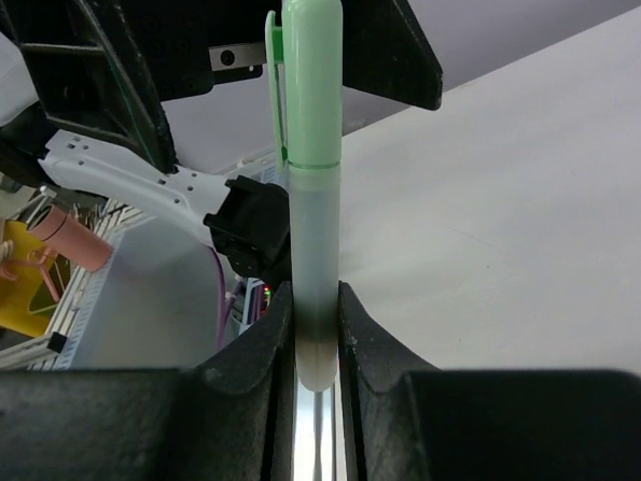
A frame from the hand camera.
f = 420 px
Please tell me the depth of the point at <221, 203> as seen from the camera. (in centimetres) From the viewpoint of this photo, the point at <221, 203> is 42 centimetres away.
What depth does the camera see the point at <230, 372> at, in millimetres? Looking through the camera, the point at <230, 372> is about 77 millimetres away.
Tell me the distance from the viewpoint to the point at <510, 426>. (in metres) In this image, the depth of the point at <510, 426> is roughly 0.03 metres.
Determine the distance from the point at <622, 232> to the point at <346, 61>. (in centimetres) Measured in 3D, the distance from the point at <622, 232> to the point at <346, 61> is 34 centimetres.
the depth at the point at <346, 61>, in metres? The range from the camera to the point at <346, 61> is 0.16 metres.
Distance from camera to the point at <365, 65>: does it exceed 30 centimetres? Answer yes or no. No
